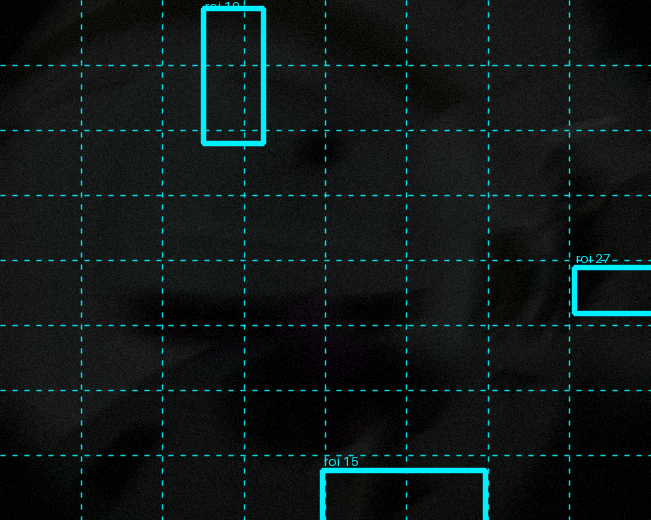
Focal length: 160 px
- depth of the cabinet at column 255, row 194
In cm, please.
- ~9.9 centimetres
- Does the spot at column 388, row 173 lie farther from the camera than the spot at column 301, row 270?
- yep
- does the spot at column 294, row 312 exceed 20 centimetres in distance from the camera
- nope
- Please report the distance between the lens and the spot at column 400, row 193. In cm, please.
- ~15.7 centimetres
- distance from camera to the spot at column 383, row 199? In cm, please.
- ~14.7 centimetres
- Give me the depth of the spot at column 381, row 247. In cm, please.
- ~14.6 centimetres
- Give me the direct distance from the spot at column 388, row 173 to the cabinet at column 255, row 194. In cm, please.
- ~13.0 centimetres
